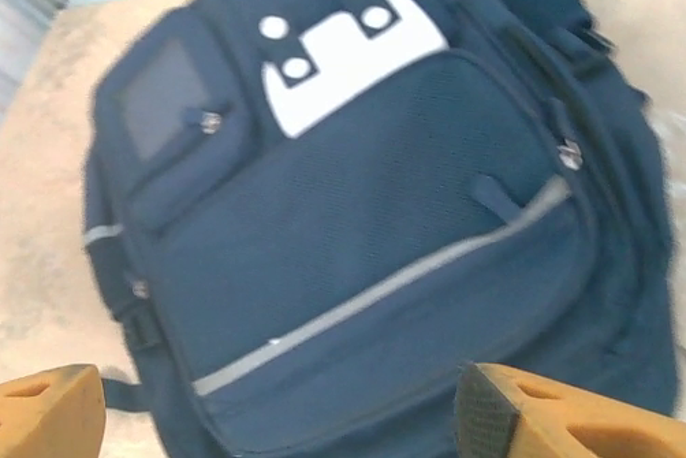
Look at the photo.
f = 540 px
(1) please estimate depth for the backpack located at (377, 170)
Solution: Approximately 29.7 centimeters.
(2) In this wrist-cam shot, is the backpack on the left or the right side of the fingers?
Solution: Right.
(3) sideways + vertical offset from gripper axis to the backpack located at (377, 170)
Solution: Right: 5.2 centimeters; down: 4.9 centimeters.
